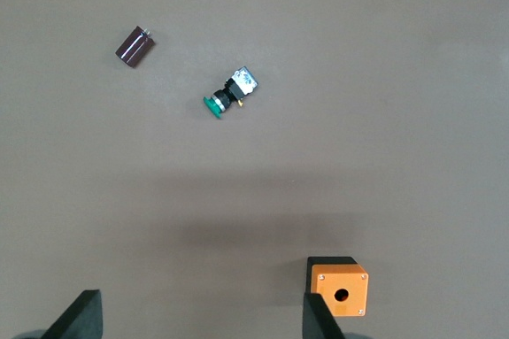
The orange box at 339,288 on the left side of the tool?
No
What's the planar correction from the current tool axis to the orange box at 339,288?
18.3 centimeters to the right; 15.3 centimeters down
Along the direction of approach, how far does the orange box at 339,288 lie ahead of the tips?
Around 33.5 centimeters
